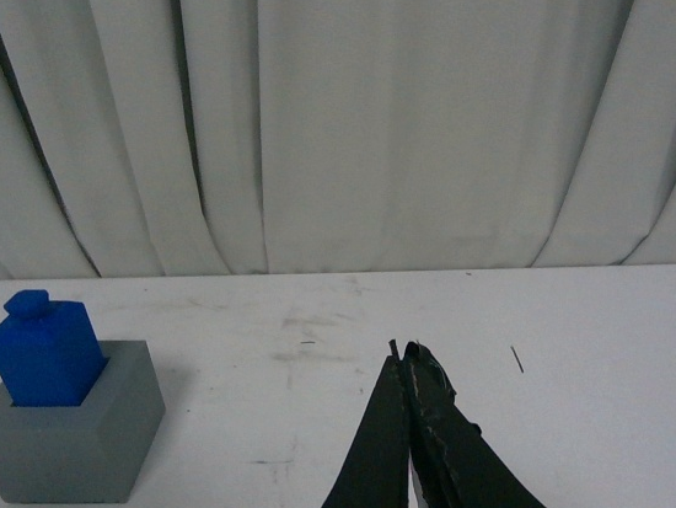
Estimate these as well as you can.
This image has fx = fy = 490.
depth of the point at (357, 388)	0.45 m
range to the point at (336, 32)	0.44 m
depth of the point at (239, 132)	0.50 m
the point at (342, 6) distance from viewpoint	0.43 m
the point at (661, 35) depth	0.44 m
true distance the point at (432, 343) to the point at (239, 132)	0.29 m
